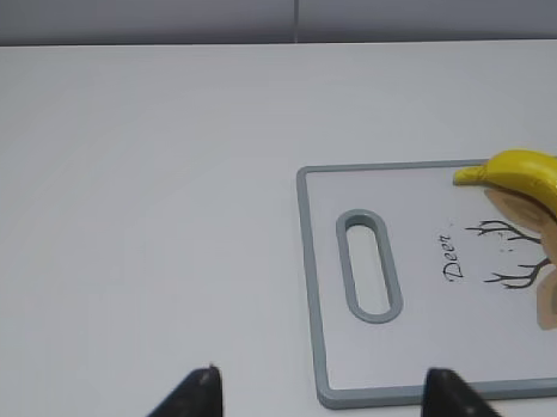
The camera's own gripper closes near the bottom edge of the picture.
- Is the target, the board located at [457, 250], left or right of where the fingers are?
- Right.
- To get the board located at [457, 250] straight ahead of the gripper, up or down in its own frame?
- Down.
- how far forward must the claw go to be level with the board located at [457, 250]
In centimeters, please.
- Roughly 33.5 centimeters.
